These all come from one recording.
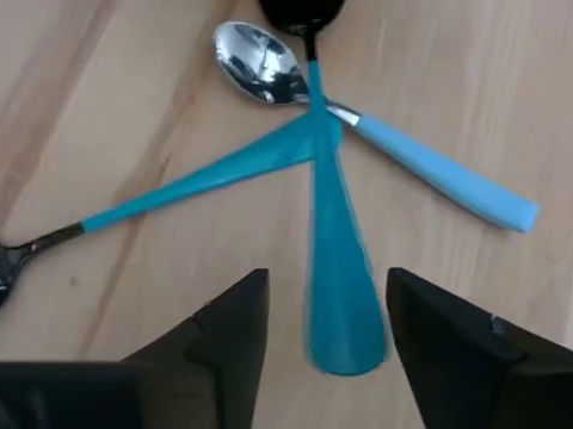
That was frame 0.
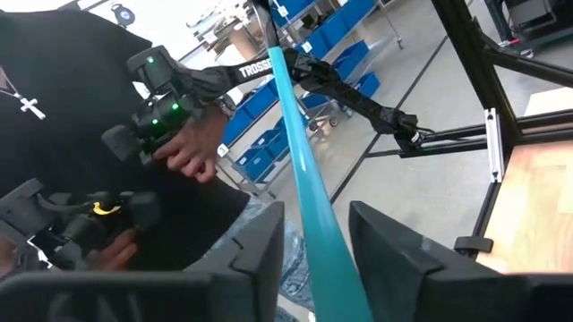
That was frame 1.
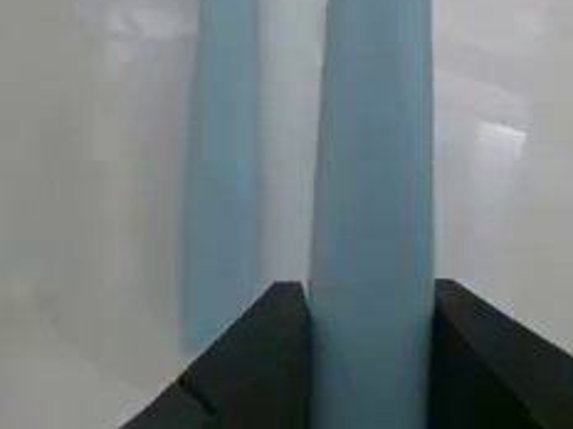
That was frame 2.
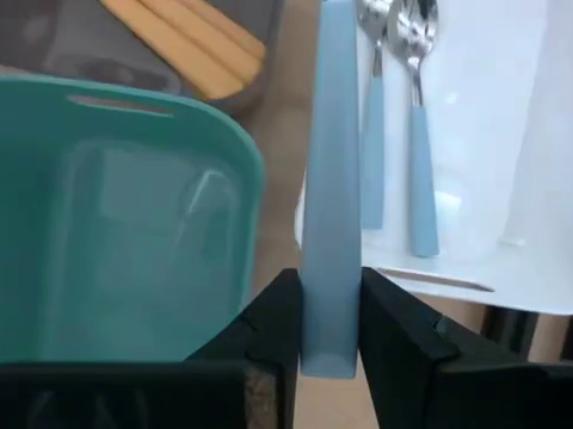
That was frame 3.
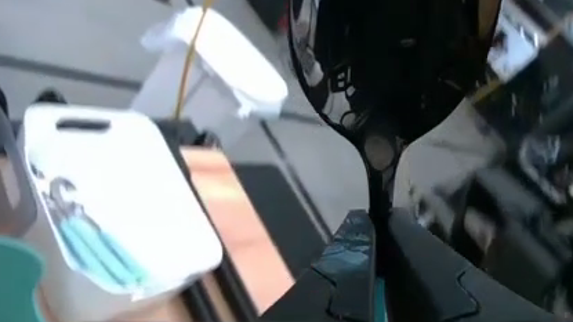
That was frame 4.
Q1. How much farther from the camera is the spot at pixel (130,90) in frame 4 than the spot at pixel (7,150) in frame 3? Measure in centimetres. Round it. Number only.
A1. 195

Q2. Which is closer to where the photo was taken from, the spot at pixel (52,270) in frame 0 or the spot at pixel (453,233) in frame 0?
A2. spot at pixel (52,270) in frame 0

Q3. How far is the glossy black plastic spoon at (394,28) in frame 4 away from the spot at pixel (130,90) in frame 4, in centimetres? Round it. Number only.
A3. 221

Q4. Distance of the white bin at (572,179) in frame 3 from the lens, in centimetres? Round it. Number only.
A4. 19

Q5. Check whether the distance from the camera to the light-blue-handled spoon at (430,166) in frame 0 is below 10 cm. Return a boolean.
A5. False

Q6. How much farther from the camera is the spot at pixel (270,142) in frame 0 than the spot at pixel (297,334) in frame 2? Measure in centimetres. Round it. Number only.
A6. 8

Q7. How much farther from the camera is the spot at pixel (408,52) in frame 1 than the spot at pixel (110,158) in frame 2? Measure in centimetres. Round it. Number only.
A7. 403

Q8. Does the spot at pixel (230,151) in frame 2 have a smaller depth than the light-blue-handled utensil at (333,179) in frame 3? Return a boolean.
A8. False

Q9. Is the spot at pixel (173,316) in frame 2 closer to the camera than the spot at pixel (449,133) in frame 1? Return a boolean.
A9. True

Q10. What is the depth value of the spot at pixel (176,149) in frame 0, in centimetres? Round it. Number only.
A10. 16

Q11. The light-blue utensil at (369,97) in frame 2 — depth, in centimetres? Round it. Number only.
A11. 10

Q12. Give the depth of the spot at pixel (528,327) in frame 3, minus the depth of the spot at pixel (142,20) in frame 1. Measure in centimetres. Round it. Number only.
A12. -342

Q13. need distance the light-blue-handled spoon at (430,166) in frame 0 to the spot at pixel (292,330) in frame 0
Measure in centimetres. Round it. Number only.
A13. 9

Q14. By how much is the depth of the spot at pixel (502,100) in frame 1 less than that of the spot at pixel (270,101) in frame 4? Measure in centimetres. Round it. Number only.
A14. 97

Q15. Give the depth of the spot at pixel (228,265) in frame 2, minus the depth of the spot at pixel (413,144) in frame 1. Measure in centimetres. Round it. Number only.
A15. -65

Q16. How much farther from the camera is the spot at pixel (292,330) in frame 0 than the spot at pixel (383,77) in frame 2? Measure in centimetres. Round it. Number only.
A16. 6

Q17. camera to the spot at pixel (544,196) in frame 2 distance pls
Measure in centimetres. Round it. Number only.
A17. 16

